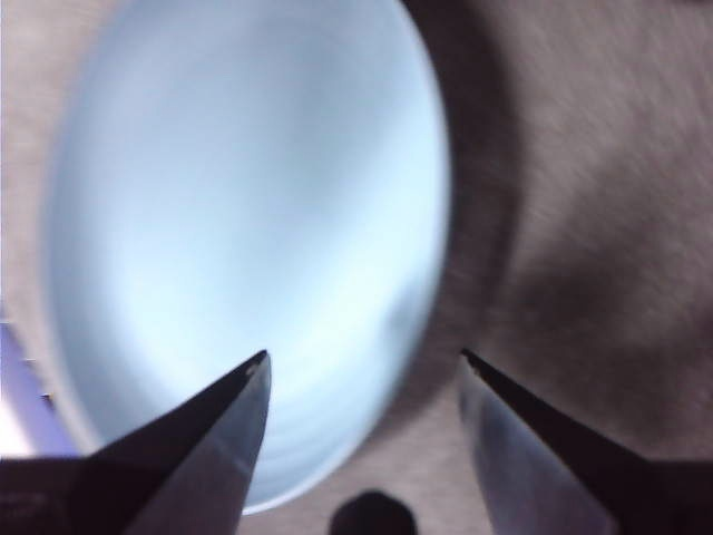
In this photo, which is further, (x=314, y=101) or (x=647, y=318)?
(x=314, y=101)

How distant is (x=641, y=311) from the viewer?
123 millimetres

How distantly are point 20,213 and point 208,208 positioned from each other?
179 mm

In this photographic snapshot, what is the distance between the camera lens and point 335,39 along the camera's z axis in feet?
0.571

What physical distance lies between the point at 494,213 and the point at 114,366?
0.578ft

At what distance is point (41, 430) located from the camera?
0.292 meters

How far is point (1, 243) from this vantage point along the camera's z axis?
324mm

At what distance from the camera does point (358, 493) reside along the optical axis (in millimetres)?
166

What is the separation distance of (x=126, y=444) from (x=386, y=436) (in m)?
0.094

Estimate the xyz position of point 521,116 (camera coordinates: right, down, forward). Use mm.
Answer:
(44, -42, 141)

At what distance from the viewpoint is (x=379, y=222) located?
163 millimetres

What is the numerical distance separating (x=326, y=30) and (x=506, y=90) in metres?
0.070

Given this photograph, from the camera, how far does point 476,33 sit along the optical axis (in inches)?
5.89

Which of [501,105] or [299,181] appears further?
[299,181]

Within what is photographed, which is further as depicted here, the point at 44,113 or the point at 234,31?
the point at 44,113

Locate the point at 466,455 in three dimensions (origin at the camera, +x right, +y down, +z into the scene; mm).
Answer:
(29, 55, 146)

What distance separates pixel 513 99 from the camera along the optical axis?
0.143 m
